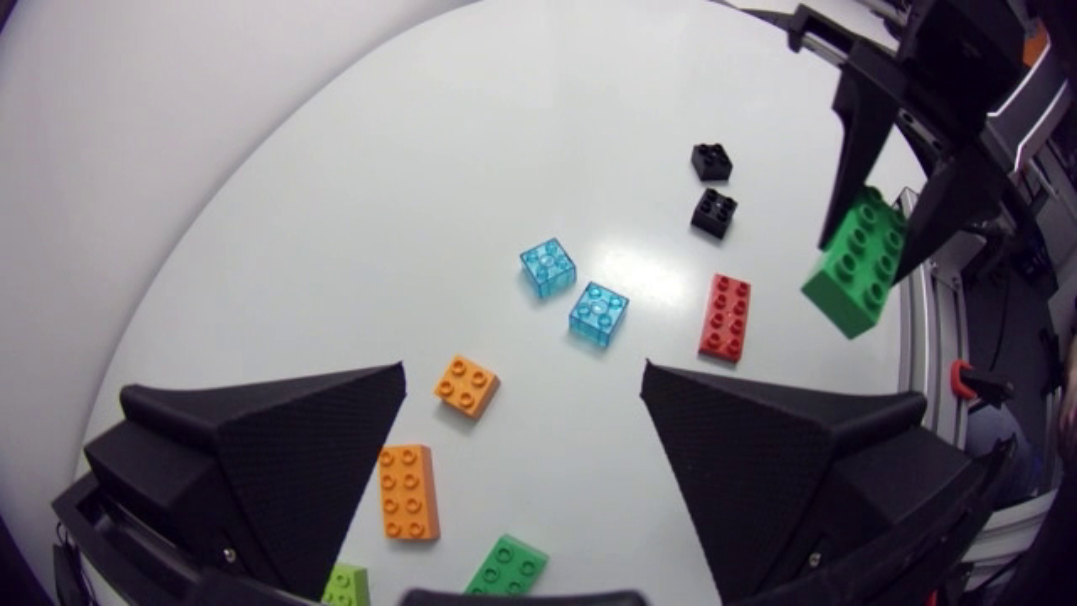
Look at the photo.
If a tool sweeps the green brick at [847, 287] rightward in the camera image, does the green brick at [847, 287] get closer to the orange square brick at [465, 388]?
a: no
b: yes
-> a
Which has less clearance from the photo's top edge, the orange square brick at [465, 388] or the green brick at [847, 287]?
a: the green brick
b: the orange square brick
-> a
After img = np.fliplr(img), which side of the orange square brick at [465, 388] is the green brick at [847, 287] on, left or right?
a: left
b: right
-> a
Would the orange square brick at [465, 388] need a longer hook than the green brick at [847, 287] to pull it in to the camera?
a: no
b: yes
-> b
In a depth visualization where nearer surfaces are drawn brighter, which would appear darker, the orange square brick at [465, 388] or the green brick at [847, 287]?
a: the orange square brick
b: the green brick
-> a
